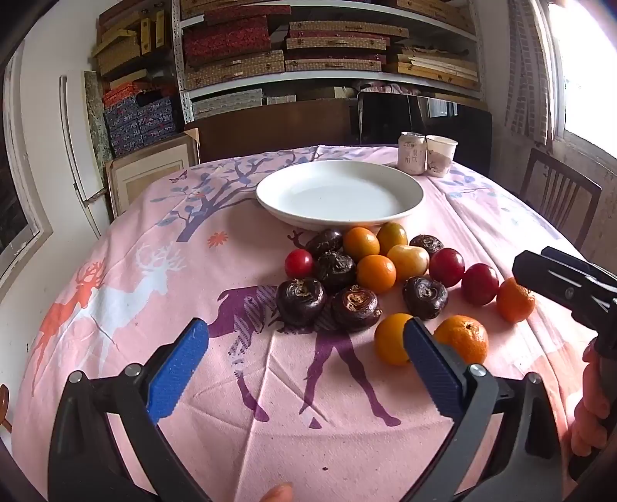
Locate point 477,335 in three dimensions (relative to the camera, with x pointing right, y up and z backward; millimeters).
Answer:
(117, -55, -122)

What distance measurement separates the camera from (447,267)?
0.195 m

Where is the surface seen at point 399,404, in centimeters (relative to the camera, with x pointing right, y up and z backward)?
(6.3, -10.1, -12.8)

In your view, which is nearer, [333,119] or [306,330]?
[306,330]

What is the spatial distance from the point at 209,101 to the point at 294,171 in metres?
1.041

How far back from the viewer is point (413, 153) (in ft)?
1.425

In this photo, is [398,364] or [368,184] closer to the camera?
[398,364]

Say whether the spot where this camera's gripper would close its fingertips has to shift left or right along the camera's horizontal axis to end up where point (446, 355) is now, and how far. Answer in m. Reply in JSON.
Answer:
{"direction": "right", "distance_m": 0.055}

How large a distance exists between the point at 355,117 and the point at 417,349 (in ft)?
4.151

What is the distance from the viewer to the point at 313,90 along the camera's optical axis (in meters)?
1.126

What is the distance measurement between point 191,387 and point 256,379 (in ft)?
0.176

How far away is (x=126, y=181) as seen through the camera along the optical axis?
3.464 feet

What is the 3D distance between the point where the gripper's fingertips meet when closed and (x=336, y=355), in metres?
0.062

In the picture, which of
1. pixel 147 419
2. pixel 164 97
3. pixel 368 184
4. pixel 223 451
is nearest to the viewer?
pixel 147 419

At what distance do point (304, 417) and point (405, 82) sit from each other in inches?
61.19

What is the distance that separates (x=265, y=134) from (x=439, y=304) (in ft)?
3.984

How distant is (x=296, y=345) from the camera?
17.9cm

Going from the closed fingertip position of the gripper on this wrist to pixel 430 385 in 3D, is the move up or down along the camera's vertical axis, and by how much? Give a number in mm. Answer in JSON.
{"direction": "down", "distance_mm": 19}

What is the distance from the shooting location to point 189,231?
13.17 inches

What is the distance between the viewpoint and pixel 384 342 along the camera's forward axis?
148 mm

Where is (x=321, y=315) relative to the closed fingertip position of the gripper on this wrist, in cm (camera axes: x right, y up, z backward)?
(1.4, -1.9, -7.2)

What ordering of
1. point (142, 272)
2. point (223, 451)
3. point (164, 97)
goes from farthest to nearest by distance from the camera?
point (164, 97) → point (142, 272) → point (223, 451)

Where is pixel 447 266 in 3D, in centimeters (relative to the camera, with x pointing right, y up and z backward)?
(13.4, -1.1, -19.5)

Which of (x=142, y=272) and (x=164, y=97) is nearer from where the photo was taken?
(x=142, y=272)

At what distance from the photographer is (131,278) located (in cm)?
24.8

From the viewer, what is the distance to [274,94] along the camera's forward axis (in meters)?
1.125

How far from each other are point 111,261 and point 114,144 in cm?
141.4
